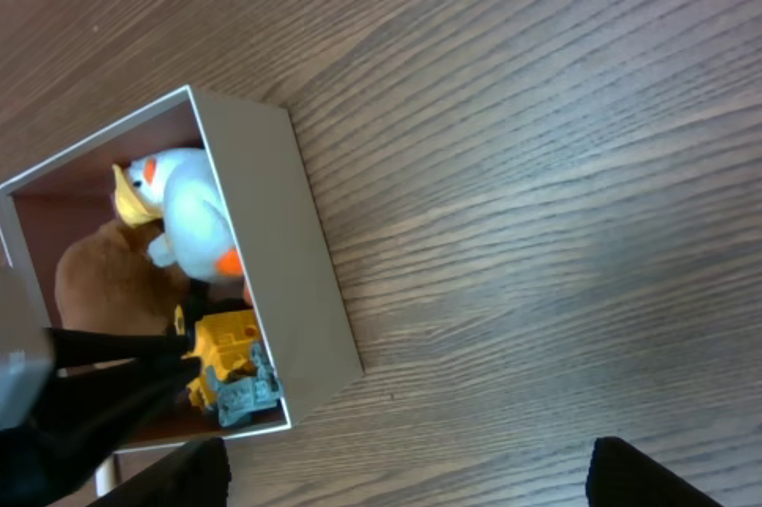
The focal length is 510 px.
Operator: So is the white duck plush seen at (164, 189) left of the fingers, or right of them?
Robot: The white duck plush seen at (164, 189)? left.
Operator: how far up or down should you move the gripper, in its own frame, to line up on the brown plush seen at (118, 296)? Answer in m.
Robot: It's 0.081 m down in the gripper's frame.
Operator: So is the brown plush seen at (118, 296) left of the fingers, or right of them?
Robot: The brown plush seen at (118, 296)? left.
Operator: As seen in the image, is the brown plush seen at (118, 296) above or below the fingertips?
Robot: The brown plush seen at (118, 296) appears above the fingertips in the image.
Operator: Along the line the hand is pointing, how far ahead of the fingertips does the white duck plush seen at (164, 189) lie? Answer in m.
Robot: Still 0.251 m.
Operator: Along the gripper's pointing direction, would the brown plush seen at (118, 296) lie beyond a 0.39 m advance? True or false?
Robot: False
